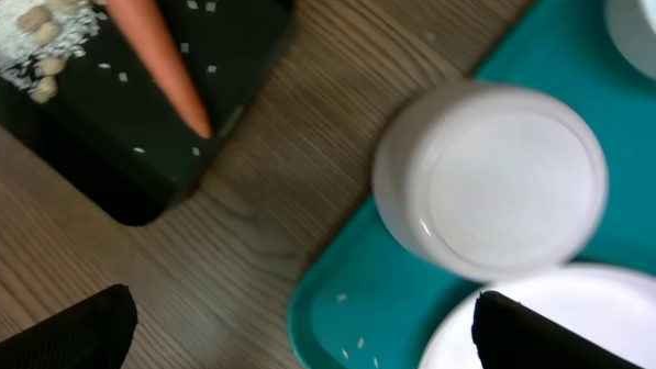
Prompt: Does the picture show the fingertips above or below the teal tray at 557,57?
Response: Below

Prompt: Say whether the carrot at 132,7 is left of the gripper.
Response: Yes

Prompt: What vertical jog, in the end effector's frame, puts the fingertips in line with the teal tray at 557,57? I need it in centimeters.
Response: 4.5 cm up

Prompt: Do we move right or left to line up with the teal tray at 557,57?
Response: Right

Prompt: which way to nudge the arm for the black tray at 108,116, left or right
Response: Left

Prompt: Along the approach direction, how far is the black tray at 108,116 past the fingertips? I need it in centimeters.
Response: 18.9 cm

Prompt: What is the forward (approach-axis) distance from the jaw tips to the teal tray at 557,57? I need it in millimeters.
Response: 155 mm

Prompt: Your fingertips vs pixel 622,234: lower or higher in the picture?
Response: Lower

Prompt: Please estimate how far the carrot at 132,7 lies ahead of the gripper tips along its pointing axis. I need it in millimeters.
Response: 185 mm

